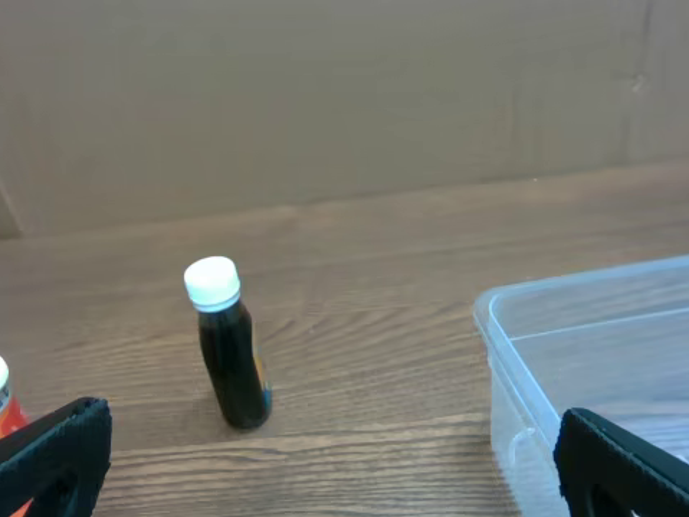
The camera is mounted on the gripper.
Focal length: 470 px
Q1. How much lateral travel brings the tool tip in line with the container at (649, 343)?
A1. 18.9cm to the right

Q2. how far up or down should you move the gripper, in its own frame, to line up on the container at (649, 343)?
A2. 9.3cm down

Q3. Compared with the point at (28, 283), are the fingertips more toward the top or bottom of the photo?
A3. bottom

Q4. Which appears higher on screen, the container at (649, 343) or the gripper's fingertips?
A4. the container at (649, 343)

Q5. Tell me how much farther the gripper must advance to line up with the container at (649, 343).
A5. 15.6cm

